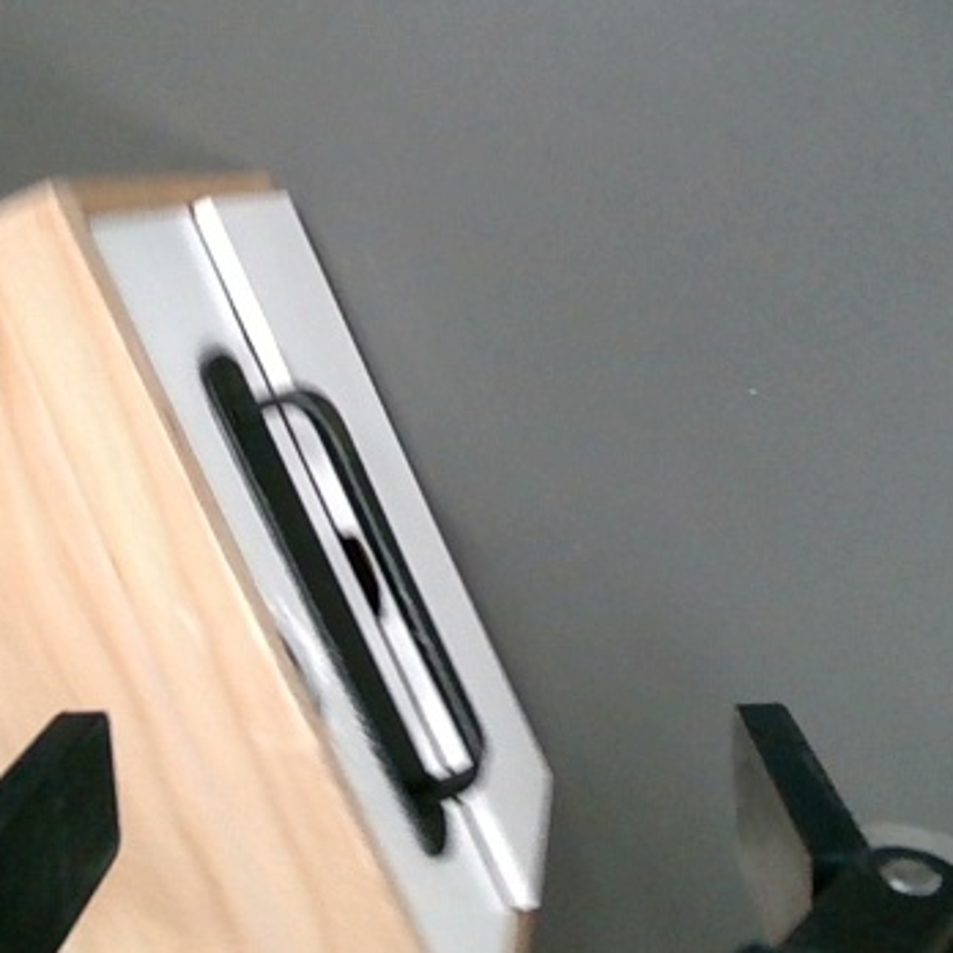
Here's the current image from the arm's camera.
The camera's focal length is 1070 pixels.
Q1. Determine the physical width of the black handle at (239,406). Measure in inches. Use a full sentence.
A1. Measured across, the black handle at (239,406) comes to 1.5 in.

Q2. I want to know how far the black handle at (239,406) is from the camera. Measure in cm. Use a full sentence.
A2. The black handle at (239,406) appears at a camera distance of 37.3 cm.

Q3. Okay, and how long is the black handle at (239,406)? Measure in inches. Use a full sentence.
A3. Physically, the black handle at (239,406) is about 6.5 in in length.

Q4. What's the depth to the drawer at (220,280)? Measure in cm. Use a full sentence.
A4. The camera is separated from the drawer at (220,280) by 41.3 cm.

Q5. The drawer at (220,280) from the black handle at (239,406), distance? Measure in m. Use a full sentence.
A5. The black handle at (239,406) lies at a distance from the drawer at (220,280) of about 0.065 m.

